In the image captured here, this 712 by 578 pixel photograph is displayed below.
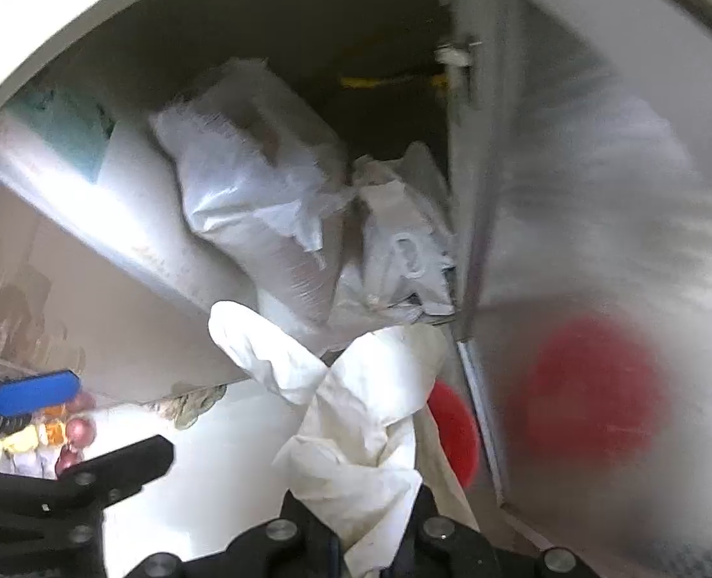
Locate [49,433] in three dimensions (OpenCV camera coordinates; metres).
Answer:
(-0.850, 0.357, 0.781)

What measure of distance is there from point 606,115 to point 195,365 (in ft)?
2.272

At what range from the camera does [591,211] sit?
6.20 inches

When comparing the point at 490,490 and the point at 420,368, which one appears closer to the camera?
the point at 420,368

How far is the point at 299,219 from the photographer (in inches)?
17.38

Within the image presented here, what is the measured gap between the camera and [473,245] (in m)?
0.408

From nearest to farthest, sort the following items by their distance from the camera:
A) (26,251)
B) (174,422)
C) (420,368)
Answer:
(420,368) → (26,251) → (174,422)

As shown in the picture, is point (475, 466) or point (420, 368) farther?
point (475, 466)

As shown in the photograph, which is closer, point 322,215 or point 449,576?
point 449,576

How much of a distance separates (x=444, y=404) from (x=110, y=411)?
0.862m

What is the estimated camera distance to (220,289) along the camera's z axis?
56.4cm

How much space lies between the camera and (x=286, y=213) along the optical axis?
0.439 meters

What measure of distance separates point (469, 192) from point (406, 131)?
0.191 metres

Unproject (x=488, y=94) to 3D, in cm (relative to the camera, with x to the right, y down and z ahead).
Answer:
(8.4, -13.0, 22.4)

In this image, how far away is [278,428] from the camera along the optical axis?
29.75 inches

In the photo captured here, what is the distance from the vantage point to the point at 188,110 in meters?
0.373

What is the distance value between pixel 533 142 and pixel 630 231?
0.310 ft

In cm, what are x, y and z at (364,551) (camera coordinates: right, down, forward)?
(0.2, 5.3, 6.7)

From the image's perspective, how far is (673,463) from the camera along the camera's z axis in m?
0.115

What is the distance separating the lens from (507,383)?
44.2cm

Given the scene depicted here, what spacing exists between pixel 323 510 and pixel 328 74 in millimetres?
469

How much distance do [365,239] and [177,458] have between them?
2.105ft

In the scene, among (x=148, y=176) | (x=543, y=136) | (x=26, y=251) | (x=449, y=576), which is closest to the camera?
(x=449, y=576)
